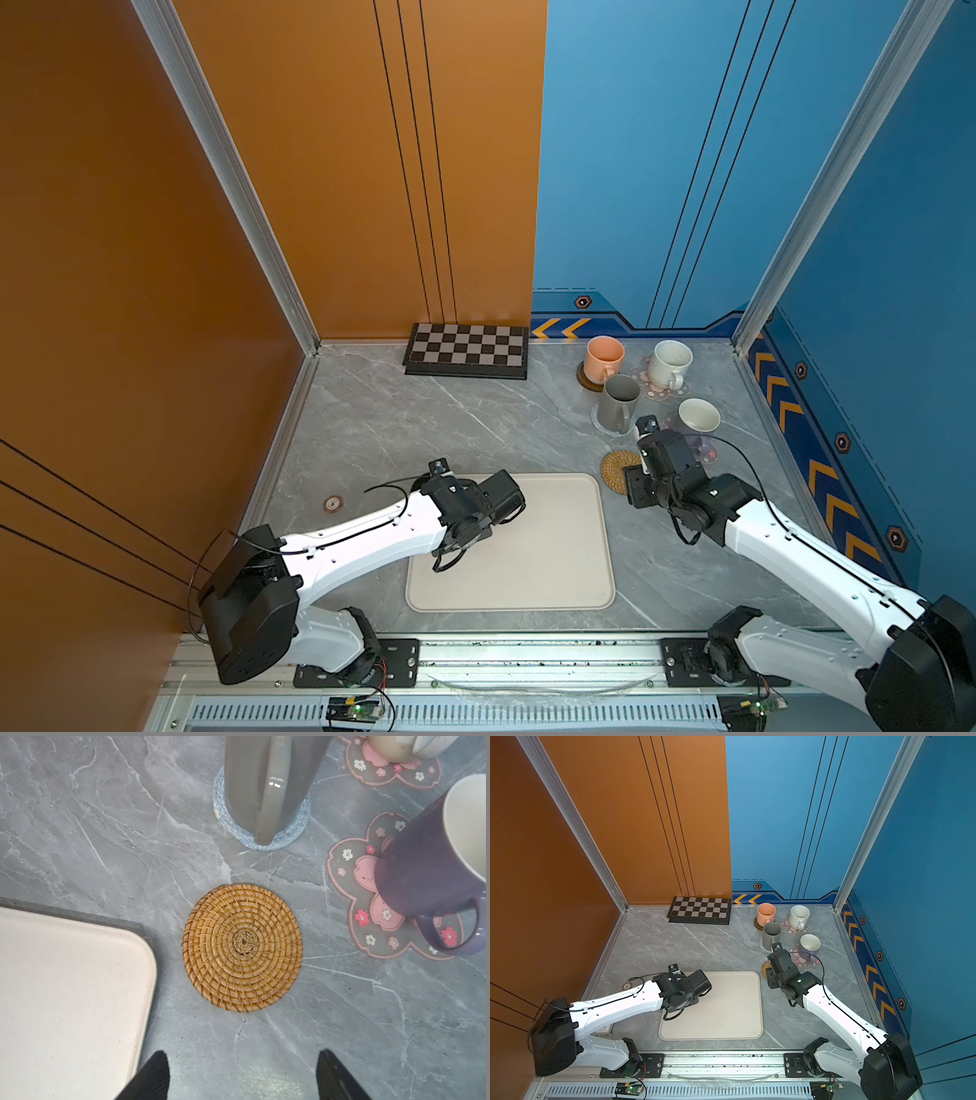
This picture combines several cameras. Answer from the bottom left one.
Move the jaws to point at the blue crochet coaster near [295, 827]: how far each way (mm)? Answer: Right: 58 mm, up: 54 mm.
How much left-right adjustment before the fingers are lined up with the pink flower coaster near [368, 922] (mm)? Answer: Right: 125 mm.
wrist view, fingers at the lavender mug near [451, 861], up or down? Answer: Up.
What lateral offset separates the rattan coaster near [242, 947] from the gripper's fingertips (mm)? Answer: Right: 3 mm.
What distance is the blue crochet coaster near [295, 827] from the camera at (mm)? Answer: 255 mm.
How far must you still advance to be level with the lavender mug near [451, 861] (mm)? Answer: 108 mm.
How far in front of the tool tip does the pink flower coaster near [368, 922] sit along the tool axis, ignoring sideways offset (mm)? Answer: 154 mm.
